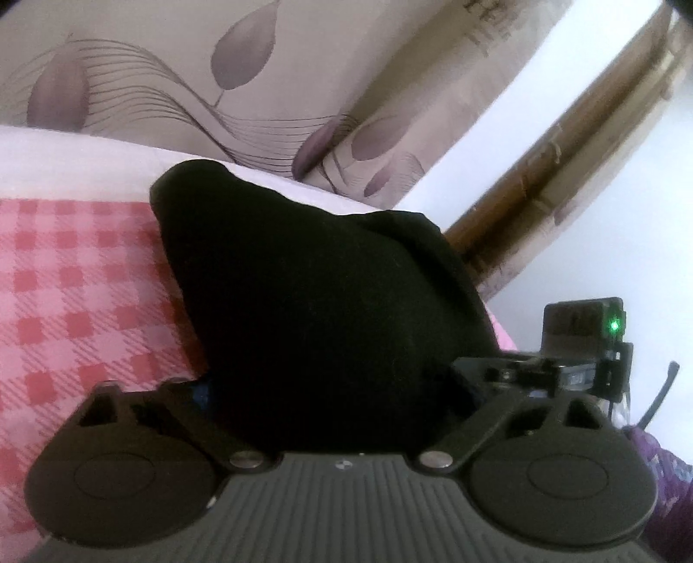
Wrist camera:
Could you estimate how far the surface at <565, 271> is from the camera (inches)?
around 53.9 in
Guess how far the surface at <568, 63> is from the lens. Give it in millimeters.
around 459 mm
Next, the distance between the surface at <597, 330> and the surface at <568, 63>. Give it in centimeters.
around 67.0 cm
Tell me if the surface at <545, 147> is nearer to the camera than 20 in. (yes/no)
no
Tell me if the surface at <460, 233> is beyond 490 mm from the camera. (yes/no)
yes
